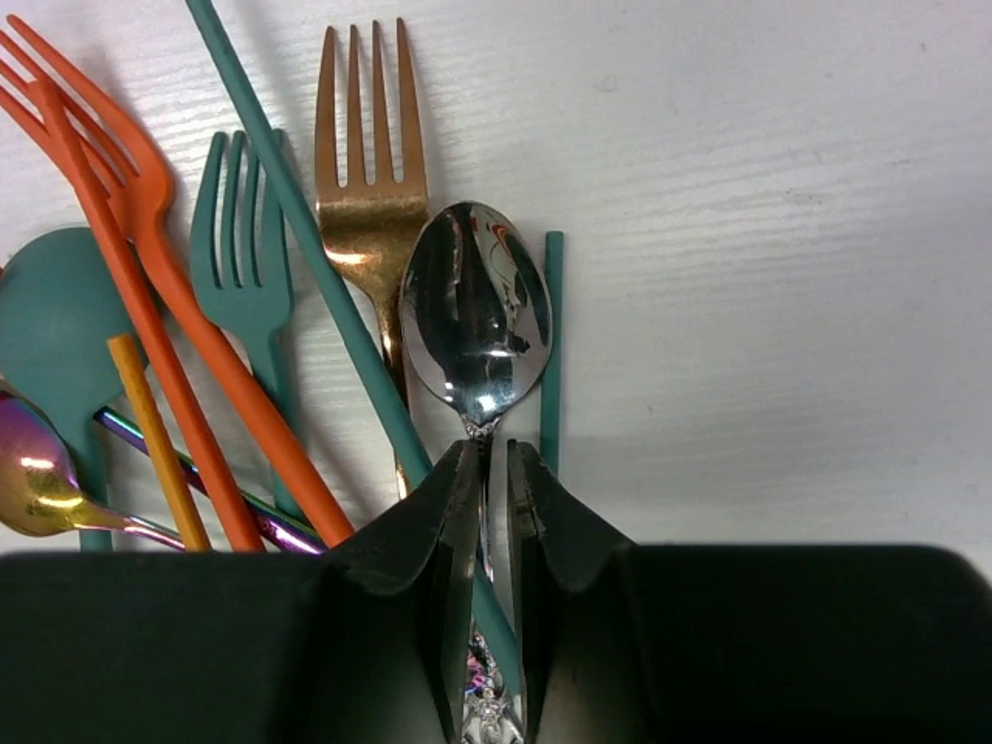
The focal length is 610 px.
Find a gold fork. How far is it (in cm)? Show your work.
Location: (374, 220)
Edges: (318, 215), (427, 210)
Span in the image = √((427 − 318)² + (215 − 210)²) = 109 px
True span ≈ 2.4 cm
Depth = focal length × true span / span in the image = 610 × 2.4 / 109 = 13.4 cm
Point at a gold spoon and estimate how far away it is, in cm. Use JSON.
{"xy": [42, 502], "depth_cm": 15.1}
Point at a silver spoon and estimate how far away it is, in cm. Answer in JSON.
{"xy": [473, 301], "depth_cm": 12.6}
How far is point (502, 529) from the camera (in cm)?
16.0
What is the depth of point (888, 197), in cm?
13.7
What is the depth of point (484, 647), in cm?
16.5
